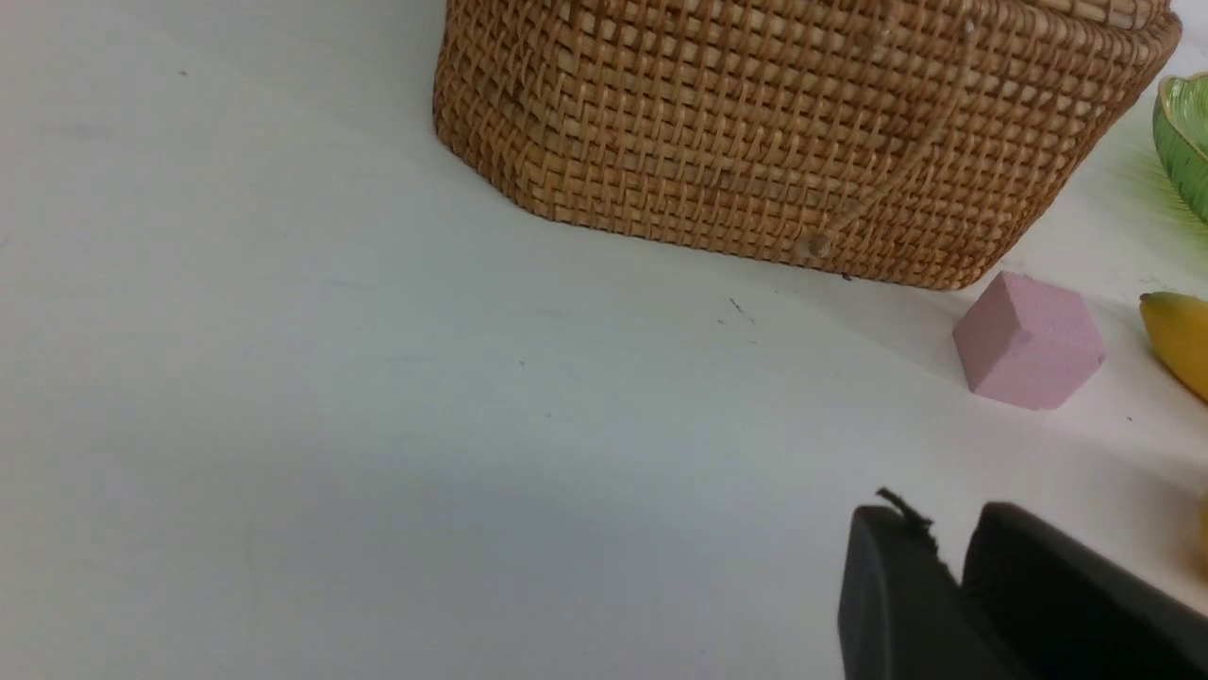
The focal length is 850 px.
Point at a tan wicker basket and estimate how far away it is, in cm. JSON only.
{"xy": [755, 123], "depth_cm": 29.8}
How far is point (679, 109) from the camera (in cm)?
29.2
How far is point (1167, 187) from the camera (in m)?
0.527
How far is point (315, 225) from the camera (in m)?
0.287
